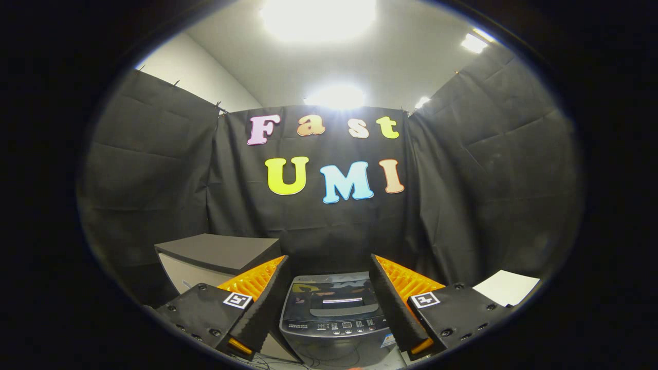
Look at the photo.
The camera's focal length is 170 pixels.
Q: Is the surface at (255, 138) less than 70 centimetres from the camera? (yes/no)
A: no
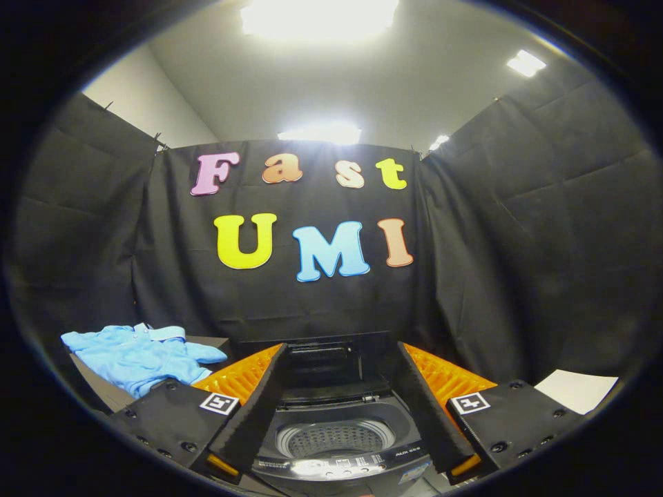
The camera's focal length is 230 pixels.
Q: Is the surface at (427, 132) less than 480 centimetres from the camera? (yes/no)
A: yes
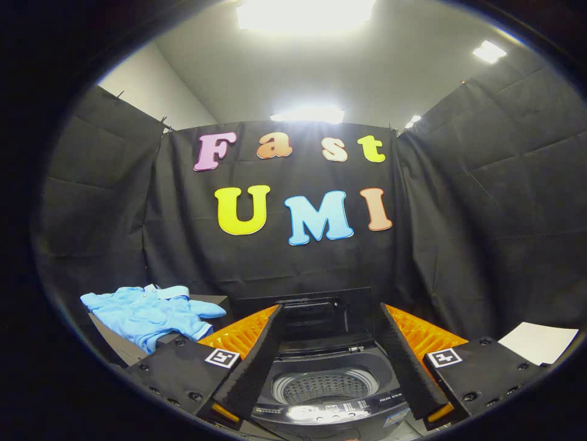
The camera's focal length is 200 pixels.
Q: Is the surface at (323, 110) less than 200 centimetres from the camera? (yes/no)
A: no
